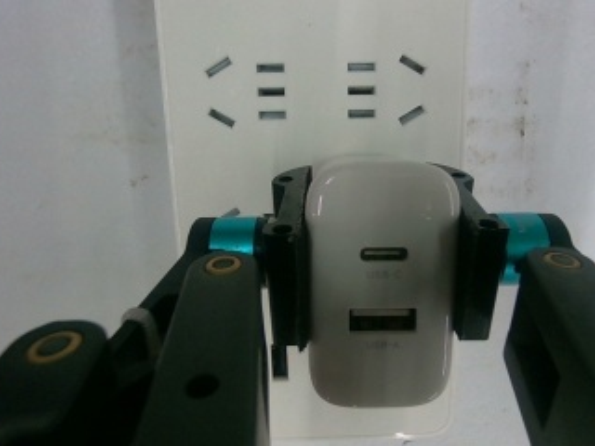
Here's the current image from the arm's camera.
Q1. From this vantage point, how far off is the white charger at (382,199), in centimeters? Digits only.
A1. 9

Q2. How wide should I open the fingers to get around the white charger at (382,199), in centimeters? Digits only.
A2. 3

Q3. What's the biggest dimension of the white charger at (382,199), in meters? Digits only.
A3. 0.06

